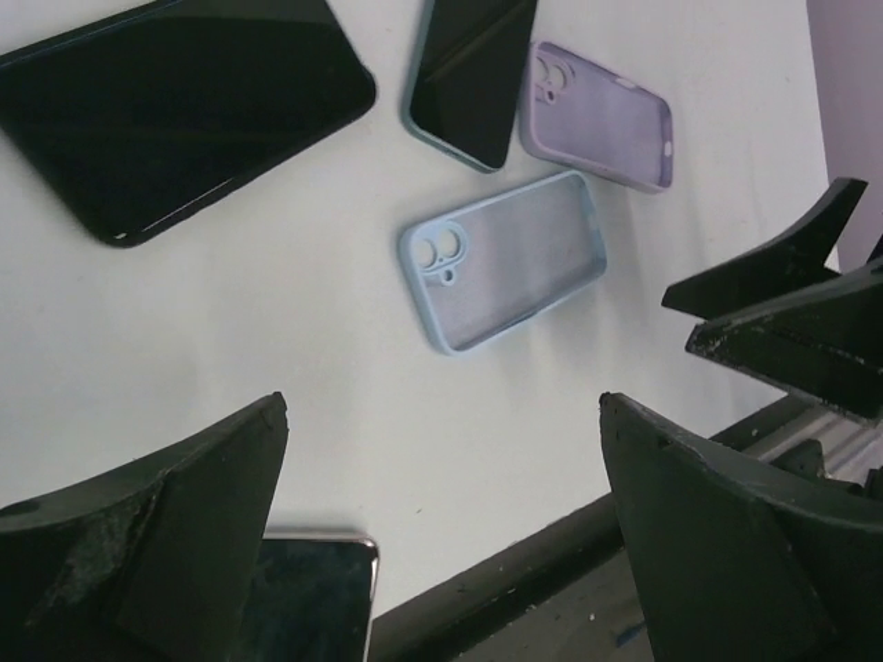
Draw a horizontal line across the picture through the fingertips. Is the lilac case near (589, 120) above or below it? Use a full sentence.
In the picture, the lilac case near (589, 120) is above the fingertips.
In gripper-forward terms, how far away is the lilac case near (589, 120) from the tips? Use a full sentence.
Along the gripper's pointing direction, the lilac case near (589, 120) lies ahead of the fingertips by 26.6 cm.
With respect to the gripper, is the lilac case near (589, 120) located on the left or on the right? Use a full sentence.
In this image, the lilac case near (589, 120) sits on the gripper's right.
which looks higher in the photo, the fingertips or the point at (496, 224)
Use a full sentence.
In the photo, the point at (496, 224) appears higher than the fingertips.
